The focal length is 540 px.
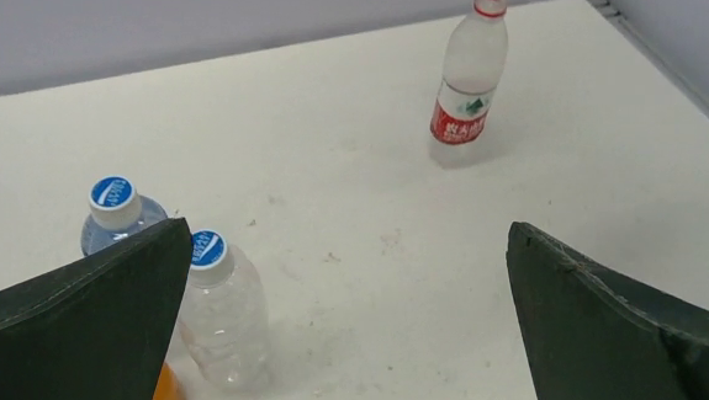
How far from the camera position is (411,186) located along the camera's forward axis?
0.633m

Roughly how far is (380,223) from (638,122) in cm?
40.8

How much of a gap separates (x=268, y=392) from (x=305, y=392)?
0.108ft

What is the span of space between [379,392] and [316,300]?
0.107m

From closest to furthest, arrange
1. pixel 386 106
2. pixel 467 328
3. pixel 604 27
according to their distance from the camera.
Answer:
pixel 467 328 → pixel 386 106 → pixel 604 27

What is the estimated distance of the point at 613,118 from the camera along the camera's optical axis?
0.725 m

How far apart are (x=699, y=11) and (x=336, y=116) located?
23.28 inches

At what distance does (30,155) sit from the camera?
0.619 meters

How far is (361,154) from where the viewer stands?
65.7 centimetres

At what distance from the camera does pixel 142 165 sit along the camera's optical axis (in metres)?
0.623

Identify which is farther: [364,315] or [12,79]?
[12,79]

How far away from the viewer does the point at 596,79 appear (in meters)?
0.772

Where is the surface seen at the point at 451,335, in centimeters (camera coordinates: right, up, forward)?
(9.6, -13.3, 52.9)

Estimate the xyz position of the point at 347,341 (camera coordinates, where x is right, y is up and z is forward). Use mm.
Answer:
(-7, -135, 519)

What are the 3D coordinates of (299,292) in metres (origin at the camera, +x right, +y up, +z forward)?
(-0.055, -0.092, 0.545)

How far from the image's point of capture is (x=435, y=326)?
53.4 centimetres

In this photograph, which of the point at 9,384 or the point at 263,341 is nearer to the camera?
the point at 9,384

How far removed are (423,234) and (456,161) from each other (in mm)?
118

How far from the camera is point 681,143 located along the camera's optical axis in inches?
27.82

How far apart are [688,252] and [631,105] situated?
241 millimetres

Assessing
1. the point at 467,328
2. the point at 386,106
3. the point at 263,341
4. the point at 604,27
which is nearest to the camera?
the point at 263,341

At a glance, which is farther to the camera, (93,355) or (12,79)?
(12,79)

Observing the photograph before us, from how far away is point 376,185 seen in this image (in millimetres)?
631
